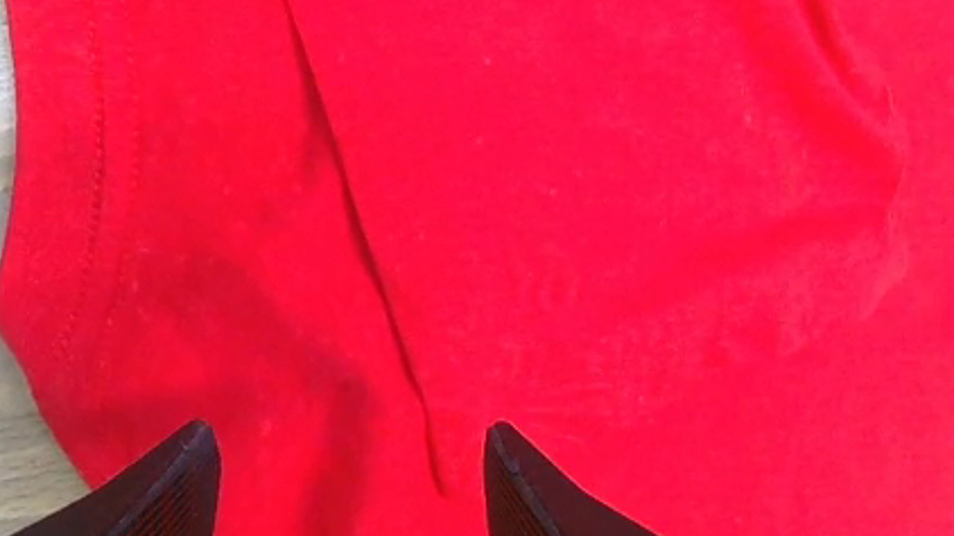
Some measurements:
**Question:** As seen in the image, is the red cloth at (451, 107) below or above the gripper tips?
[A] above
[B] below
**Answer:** [A]

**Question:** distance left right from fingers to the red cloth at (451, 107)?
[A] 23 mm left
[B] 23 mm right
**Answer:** [B]

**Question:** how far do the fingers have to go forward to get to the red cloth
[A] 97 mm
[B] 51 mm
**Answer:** [A]

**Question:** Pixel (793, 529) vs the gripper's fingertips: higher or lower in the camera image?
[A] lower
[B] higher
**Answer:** [A]

